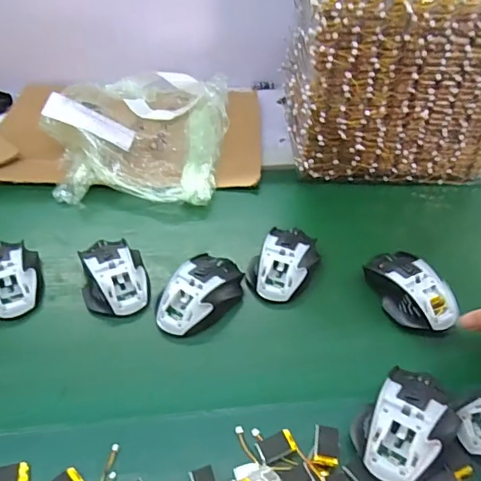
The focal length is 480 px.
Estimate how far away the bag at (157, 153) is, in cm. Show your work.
Opposite edges: (41, 126), (228, 126)
Actual size ≈ 30.1 cm
Size in pixels = 228 - 41 = 187 px
Depth = focal length × actual size / size in pixels = 480 × 30.1 / 187 = 77.3 cm
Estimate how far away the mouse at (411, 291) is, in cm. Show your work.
Opposite edges: (376, 255), (446, 330)
Actual size ≈ 11.7 cm
Size in pixels = √((446 - 376)² + (330 - 255)²) = 103 px
Depth = focal length × actual size / size in pixels = 480 × 11.7 / 103 = 54.5 cm
